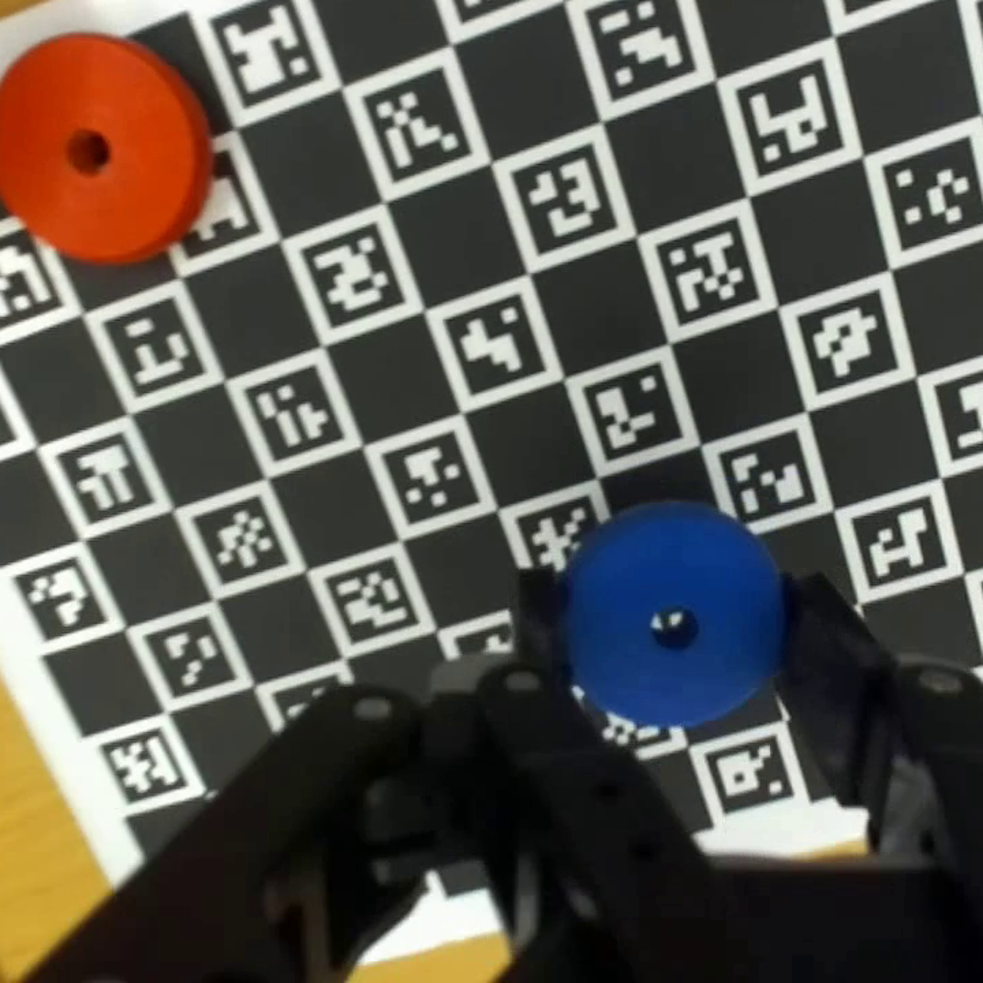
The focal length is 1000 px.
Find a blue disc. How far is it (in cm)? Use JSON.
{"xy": [671, 623], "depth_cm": 16.7}
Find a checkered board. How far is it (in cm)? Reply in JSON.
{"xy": [871, 271], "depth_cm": 17.6}
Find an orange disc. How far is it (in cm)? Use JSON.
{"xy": [94, 127], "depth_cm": 16.5}
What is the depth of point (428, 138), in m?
0.173
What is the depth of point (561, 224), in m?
0.176
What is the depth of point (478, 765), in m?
0.118
